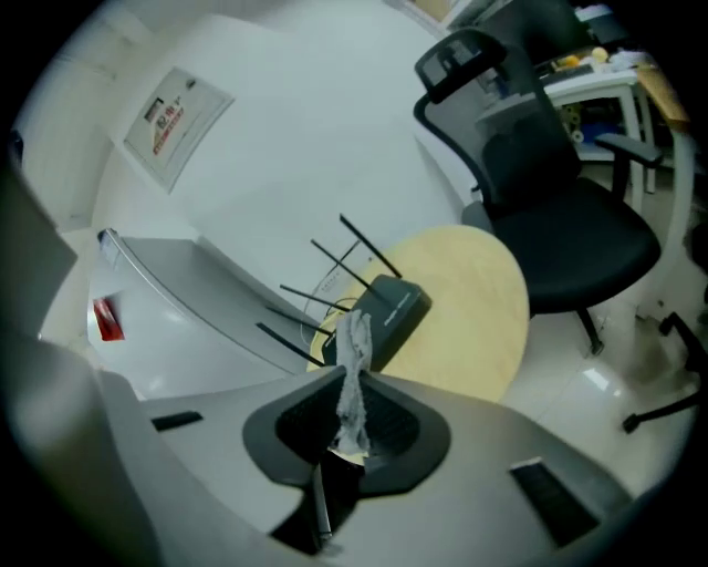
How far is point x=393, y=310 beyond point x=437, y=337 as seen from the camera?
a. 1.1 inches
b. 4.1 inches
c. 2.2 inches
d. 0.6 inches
c
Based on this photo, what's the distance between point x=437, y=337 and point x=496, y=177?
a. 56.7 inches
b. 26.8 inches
b
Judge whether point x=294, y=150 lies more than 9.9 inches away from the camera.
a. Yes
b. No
a
